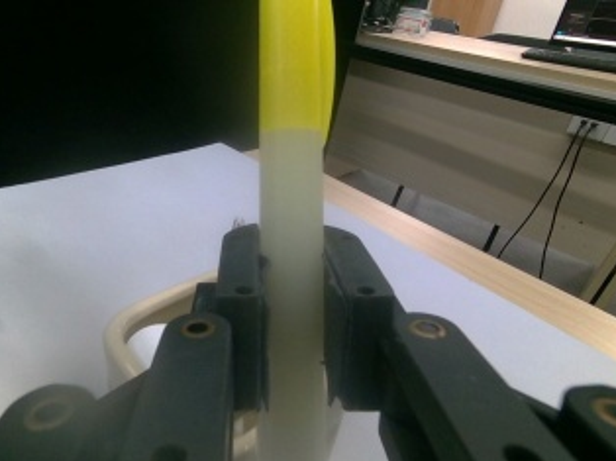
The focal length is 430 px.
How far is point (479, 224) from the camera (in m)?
1.91
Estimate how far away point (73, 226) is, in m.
0.42
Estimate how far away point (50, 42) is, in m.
0.67
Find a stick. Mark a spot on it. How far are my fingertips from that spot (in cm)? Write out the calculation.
Where the fingertips would meet: pixel (284, 259), depth ≈ 11.2 cm
Stick: pixel (293, 177), depth ≈ 9.0 cm
Forward = object depth - fingertip depth = 9.0 - 11.2 = -2.2 cm
Right of the fingertips ≈ 0.0 cm
Down from the fingertips ≈ -1.9 cm
Distance = √(forward² + right² + down²) = √((-2.2)² + 0.0² + (-1.9)²) = 2.9 cm
